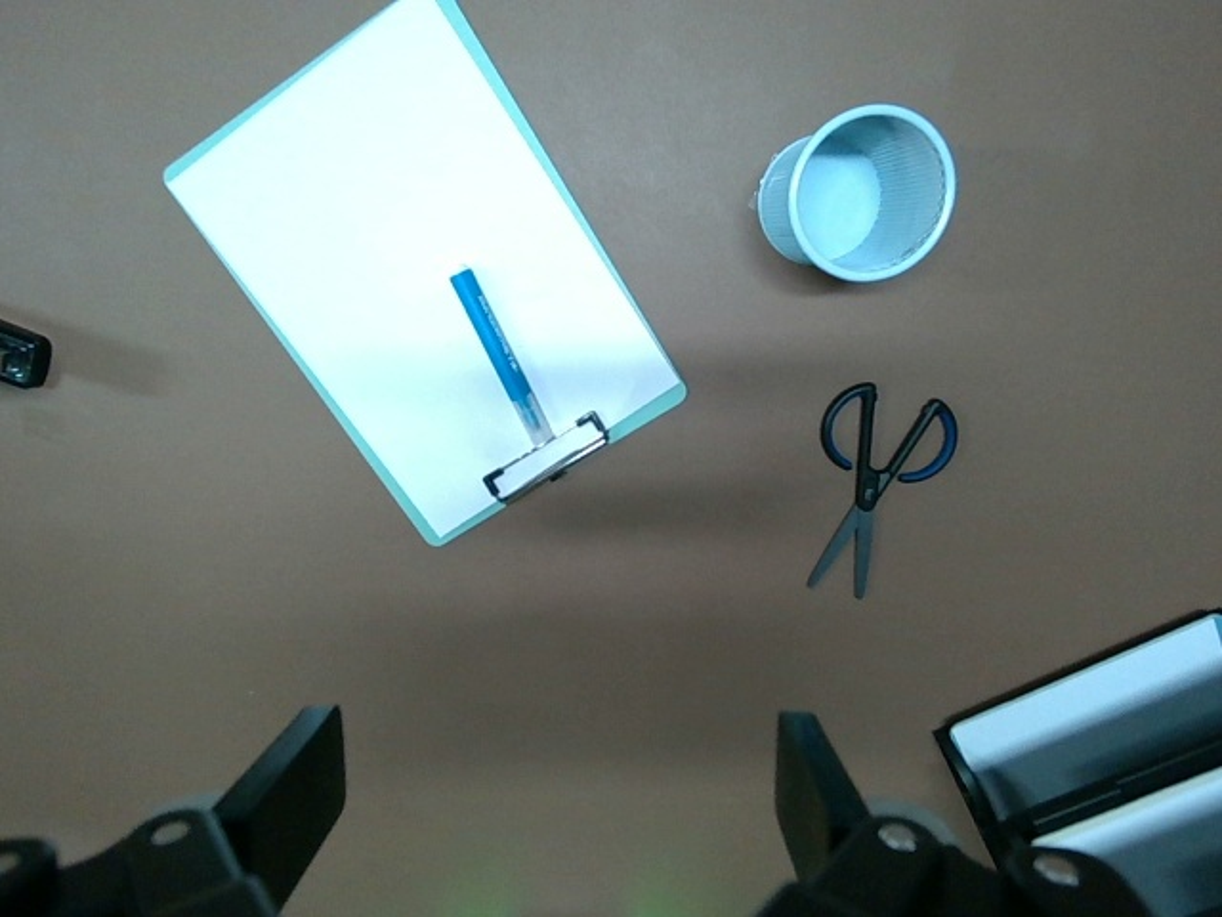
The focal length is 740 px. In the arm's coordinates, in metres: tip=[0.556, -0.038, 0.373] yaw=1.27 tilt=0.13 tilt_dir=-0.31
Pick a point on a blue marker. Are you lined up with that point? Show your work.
Blue marker: at (464, 281)
Spot straight below the gripper: (595, 419)
Gap right in the image ≈ -0.085 m
Gap up in the image ≈ 0.095 m
Image right, in the arm's axes = (cos(yaw), sin(yaw)) = (cos(1.27), sin(1.27)) = (0.296, 0.955)
Image up, in the arm's axes = (-sin(yaw), cos(yaw)) = (-0.955, 0.296)
Move = gap right * image right + gap up * image up = -0.085 * (0.296, 0.955) + 0.095 * (-0.955, 0.296) = (-0.116, -0.053) m
New position = tip + move = (0.556, -0.038) + (-0.116, -0.053) = (0.440, -0.091) m
Distance to move = sqrt((-0.116)^2 + (-0.053)^2) = 0.128 m
Lined up (within 0.02 m)? 0.128 >= 0.02, so no
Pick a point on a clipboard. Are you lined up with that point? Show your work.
Clipboard: at (392, 170)
Spot straight below the gripper: (595, 419)
Gap right in the image ≈ -0.130 m
Gap up in the image ≈ 0.166 m
Image right, in the arm's axes = (cos(yaw), sin(yaw)) = (cos(1.27), sin(1.27)) = (0.296, 0.955)
Image up, in the arm's axes = (-sin(yaw), cos(yaw)) = (-0.955, 0.296)
Move = gap right * image right + gap up * image up = -0.130 * (0.296, 0.955) + 0.166 * (-0.955, 0.296) = (-0.197, -0.075) m
New position = tip + move = (0.556, -0.038) + (-0.197, -0.075) = (0.359, -0.113) m
Distance to move = sqrt((-0.197)^2 + (-0.075)^2) = 0.211 m
Lined up (within 0.02 m)? 0.211 >= 0.02, so no
